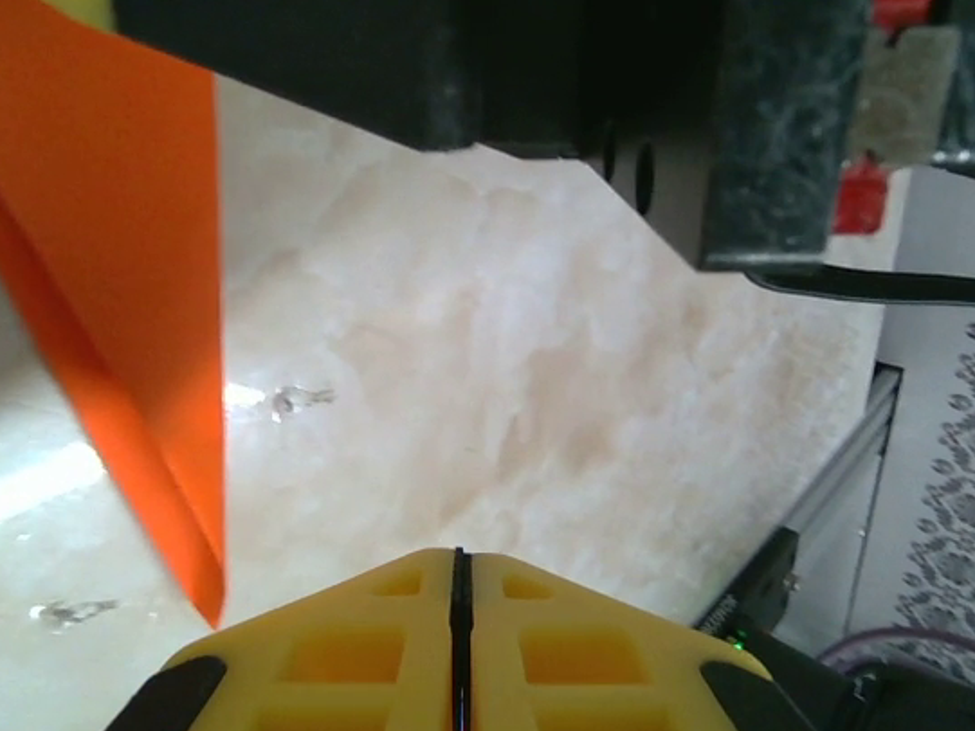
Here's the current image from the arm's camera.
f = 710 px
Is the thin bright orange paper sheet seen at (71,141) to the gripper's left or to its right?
left
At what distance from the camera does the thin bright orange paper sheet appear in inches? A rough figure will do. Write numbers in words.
four inches
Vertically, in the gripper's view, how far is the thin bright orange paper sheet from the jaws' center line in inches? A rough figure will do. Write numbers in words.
two inches up
